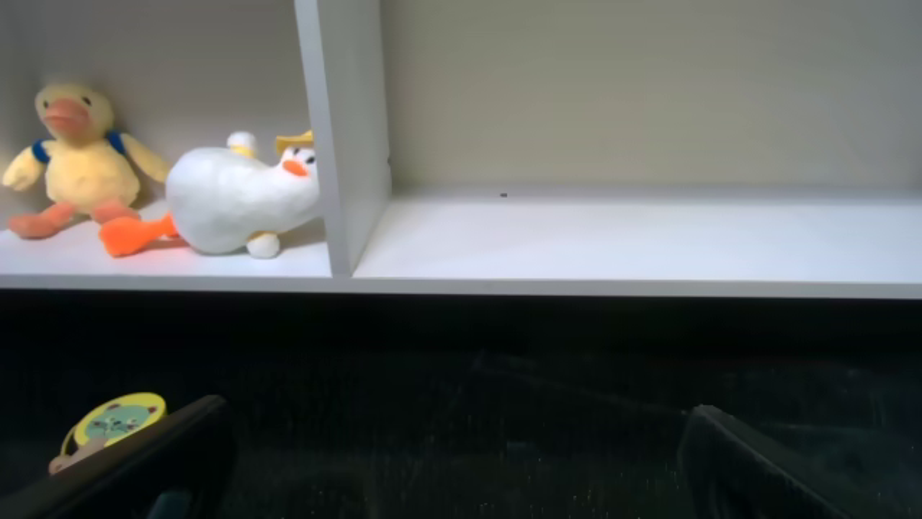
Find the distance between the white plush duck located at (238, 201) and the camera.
Approximately 328 mm.
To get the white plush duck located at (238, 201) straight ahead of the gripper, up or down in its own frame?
It's down.
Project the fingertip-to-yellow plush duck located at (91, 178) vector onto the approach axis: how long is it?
Looks like 299 mm.
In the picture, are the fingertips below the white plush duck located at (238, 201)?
Yes.
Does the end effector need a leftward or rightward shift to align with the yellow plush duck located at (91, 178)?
My answer: left.
